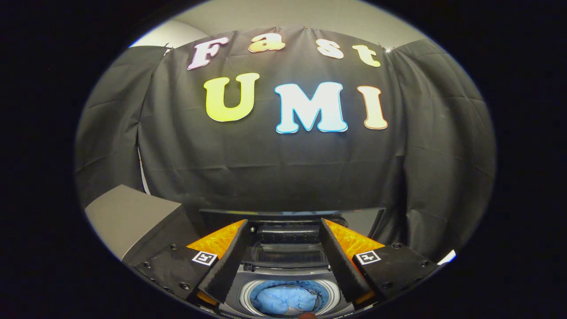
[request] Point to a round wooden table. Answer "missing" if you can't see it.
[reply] missing
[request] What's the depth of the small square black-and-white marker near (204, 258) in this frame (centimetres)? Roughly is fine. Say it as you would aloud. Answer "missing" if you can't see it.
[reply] six centimetres
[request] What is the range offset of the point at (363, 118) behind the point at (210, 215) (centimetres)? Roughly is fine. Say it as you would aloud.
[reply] forty-four centimetres
